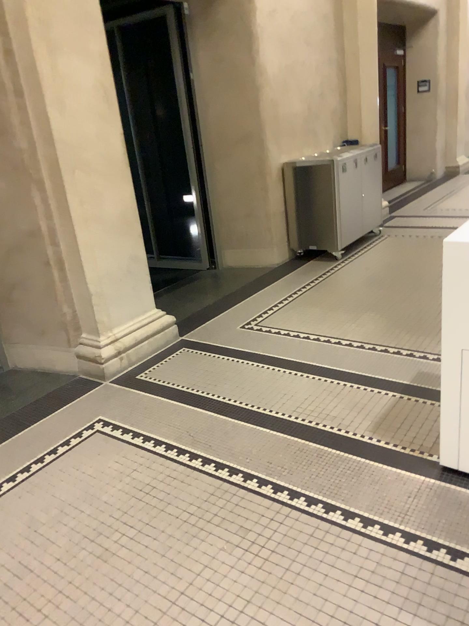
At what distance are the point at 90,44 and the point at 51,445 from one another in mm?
2312

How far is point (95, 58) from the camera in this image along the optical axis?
311 cm

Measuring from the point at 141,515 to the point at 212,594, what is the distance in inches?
19.9

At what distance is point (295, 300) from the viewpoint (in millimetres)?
4273

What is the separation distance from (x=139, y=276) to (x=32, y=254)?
0.73 meters

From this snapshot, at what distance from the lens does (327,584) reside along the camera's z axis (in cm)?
173

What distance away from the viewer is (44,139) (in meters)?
2.98

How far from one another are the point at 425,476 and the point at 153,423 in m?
1.40

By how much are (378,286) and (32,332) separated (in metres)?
2.73

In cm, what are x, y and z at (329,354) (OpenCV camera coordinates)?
(61, 31, 327)

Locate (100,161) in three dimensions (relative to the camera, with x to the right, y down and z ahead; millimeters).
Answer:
(-836, -907, 3252)

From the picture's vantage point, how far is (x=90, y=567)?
192 centimetres

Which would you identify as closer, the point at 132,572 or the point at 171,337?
the point at 132,572

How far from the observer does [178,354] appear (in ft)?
11.7

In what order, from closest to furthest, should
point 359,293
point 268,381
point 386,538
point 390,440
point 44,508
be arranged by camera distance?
point 386,538
point 44,508
point 390,440
point 268,381
point 359,293

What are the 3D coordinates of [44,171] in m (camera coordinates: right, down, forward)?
(-1.12, -0.80, 3.06)

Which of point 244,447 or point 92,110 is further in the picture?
point 92,110

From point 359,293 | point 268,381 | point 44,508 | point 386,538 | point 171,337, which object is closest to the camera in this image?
point 386,538

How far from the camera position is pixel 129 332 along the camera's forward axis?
11.7 feet

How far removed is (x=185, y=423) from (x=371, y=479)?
1036mm

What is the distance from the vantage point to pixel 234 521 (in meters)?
2.05

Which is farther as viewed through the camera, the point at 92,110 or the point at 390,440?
the point at 92,110

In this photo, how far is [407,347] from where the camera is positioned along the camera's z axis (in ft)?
10.5
